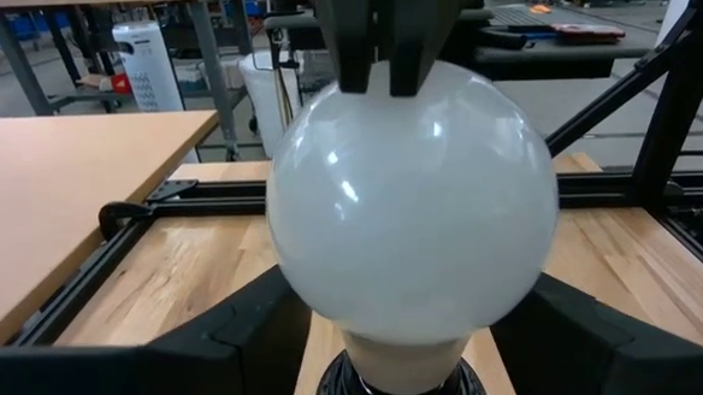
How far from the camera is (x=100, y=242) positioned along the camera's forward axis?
1.884 ft

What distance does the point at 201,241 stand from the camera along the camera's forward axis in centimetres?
54.8

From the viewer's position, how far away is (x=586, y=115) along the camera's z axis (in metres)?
0.488

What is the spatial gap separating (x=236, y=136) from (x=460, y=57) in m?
1.994

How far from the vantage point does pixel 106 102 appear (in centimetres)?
254.4

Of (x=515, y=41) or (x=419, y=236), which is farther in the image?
(x=515, y=41)

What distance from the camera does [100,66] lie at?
2.719m

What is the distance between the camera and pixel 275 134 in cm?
216.6

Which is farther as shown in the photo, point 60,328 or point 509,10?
point 509,10

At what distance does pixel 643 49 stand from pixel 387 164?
2.929 ft

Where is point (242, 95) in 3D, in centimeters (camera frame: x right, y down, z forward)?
(-69.3, -64.8, 250.1)

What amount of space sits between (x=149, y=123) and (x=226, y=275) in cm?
62.5

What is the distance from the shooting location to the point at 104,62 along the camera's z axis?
8.824 feet

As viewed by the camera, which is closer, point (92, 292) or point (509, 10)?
point (92, 292)

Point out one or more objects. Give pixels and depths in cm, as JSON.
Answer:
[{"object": "bulb", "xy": [413, 195], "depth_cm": 5.0}]

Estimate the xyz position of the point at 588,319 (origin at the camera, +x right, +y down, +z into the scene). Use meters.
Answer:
(0.040, 0.021, 0.065)

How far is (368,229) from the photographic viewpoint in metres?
0.053

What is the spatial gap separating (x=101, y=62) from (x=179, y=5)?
970 millimetres
